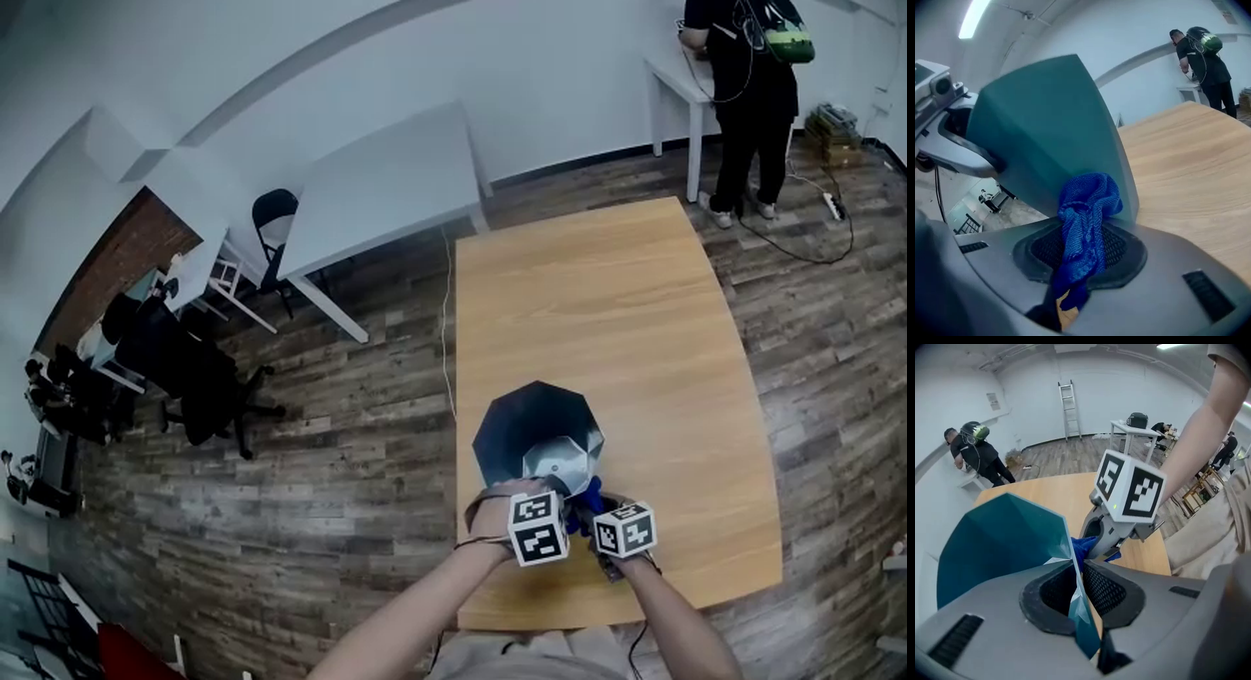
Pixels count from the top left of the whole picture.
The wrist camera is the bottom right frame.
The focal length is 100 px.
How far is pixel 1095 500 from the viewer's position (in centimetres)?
15.8

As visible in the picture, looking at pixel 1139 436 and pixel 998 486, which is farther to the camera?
pixel 1139 436

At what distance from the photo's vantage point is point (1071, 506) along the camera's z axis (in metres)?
0.473

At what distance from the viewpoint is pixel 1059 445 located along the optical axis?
2909mm

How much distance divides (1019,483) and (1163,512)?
1.832 m

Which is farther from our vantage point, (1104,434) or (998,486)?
(1104,434)

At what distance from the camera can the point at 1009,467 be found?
2459 mm

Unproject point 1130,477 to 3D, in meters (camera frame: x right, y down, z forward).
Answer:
(0.046, -0.034, 0.090)

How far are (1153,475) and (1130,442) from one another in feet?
9.480

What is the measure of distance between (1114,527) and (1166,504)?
1802 mm

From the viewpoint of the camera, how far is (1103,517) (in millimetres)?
174

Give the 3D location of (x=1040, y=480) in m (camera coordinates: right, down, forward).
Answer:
(-0.273, -0.203, 0.598)

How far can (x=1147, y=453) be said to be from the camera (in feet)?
7.602

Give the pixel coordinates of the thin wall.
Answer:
(1000, 541)

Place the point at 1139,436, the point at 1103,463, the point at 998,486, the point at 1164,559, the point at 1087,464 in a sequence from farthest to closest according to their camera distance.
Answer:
the point at 1139,436, the point at 1087,464, the point at 998,486, the point at 1164,559, the point at 1103,463

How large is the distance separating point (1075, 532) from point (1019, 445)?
412.4 cm

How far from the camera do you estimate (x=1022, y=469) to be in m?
2.276

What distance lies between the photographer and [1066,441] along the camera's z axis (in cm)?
301.1
